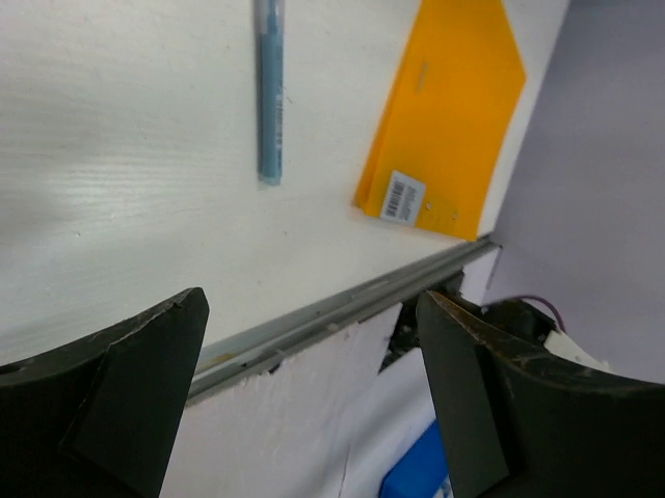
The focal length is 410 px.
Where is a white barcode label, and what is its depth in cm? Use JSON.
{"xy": [405, 194], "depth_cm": 37.1}
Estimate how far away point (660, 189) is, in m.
0.62
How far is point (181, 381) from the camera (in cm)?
12.7
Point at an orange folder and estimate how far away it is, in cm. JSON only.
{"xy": [460, 78], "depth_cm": 39.3}
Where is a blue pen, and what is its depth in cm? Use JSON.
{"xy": [271, 163], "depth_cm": 23.5}
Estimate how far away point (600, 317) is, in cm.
70.7
